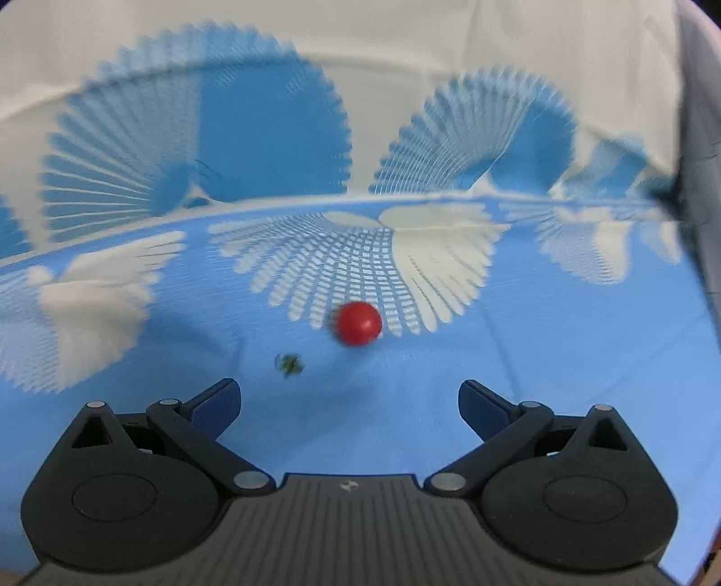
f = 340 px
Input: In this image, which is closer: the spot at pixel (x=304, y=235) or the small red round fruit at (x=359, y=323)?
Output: small red round fruit at (x=359, y=323)
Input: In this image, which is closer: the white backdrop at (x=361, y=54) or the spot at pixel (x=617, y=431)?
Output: spot at pixel (x=617, y=431)
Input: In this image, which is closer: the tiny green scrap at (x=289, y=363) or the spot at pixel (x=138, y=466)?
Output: spot at pixel (x=138, y=466)
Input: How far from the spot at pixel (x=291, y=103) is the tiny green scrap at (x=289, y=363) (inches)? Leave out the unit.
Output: 7.6
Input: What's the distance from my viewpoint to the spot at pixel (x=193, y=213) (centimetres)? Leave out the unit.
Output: 25.4
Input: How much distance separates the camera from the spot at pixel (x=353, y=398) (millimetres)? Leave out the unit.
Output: 223
